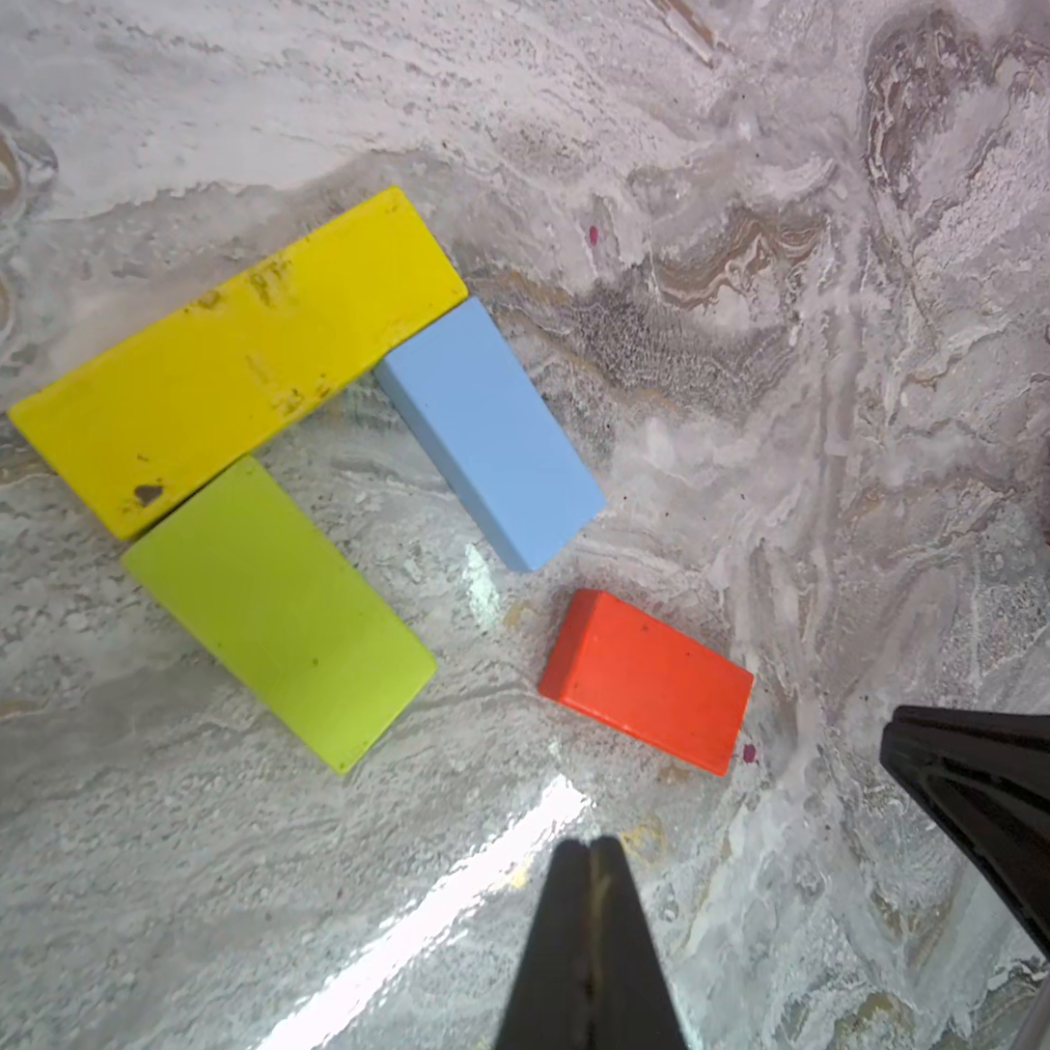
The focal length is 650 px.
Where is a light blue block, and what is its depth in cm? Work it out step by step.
Position in the image: (486, 431)
Edge pixels: (422, 332), (567, 544)
Apparent size = sqrt((567 - 422)^2 + (544 - 332)^2) = 257 px
Real size ≈ 6.0 cm
Depth = focal length * real size / apparent size = 650 * 6.0 / 257 = 15.2 cm
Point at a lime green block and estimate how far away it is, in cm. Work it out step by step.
Position in the image: (278, 614)
Edge pixels: (182, 505), (392, 724)
Apparent size = sqrt((392 - 182)^2 + (724 - 505)^2) = 303 px
Real size ≈ 6.0 cm
Depth = focal length * real size / apparent size = 650 * 6.0 / 303 = 12.9 cm
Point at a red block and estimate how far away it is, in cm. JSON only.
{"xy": [647, 677], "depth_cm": 17.7}
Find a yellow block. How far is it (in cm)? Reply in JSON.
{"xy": [236, 361], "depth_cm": 13.4}
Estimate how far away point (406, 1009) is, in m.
0.155
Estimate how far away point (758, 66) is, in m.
0.234
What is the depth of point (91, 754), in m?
0.129
